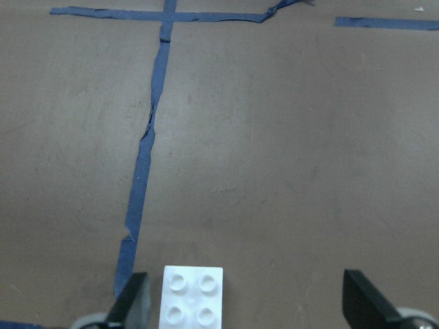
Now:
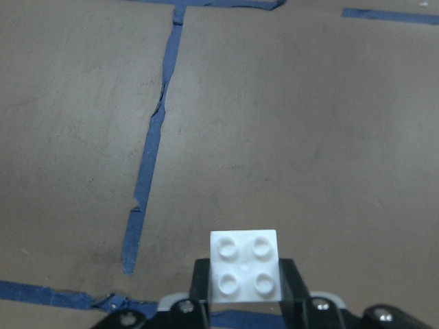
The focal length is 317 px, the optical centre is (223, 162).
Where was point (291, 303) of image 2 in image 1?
on the gripper
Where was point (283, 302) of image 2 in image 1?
on the gripper
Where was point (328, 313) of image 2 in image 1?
on the gripper
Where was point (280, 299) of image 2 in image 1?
on the gripper
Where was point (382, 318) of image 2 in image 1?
on the gripper
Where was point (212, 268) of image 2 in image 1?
moved
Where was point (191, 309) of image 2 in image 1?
on the gripper
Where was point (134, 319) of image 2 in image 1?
on the gripper
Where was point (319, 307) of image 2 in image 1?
on the gripper
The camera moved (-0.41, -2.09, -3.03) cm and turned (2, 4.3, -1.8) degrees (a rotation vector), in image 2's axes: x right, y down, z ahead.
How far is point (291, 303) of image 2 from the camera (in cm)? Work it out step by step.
In image 1: it moves with the camera, so can't triangulate
Estimated depth ≈ 11.6 cm
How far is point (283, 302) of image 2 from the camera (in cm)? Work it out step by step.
In image 1: it moves with the camera, so can't triangulate
Estimated depth ≈ 12.0 cm
